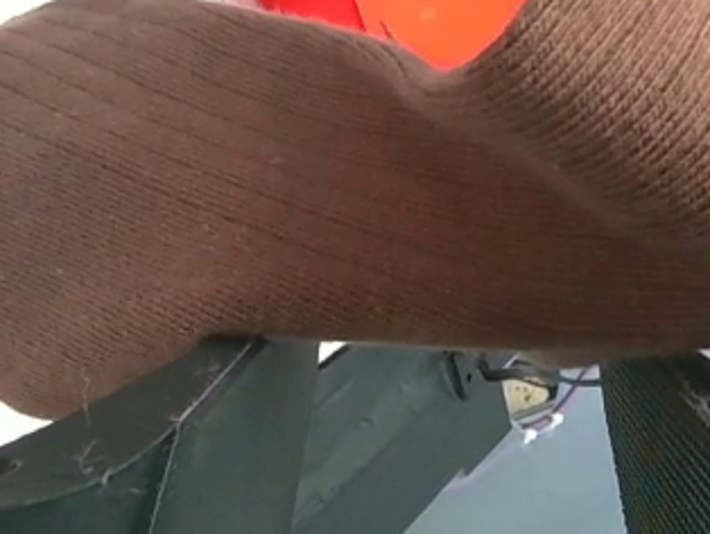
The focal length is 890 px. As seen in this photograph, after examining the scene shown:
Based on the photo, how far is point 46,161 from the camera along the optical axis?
0.124 meters

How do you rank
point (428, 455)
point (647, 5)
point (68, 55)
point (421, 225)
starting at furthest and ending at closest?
point (428, 455)
point (68, 55)
point (421, 225)
point (647, 5)

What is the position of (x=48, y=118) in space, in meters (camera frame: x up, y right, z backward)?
(0.020, -0.041, -0.124)

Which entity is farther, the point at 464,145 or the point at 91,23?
the point at 91,23

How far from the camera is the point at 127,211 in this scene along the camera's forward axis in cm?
12.0

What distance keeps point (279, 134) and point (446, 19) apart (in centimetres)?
52.0

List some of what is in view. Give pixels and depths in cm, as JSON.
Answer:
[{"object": "brown sock", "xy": [433, 166], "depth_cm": 10.2}]

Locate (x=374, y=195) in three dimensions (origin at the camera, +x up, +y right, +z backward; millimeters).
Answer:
(9, 2, -106)

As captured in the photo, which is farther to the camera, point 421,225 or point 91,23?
point 91,23

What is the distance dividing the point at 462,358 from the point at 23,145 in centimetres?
48.5

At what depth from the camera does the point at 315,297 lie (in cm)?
11.2

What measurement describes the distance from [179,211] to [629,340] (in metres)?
0.058

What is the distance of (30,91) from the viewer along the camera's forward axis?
126mm

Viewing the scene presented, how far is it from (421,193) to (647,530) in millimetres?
53

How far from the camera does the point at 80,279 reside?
0.407 feet

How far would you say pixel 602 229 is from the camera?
95mm

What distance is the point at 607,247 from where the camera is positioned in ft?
0.316

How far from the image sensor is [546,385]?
666 mm
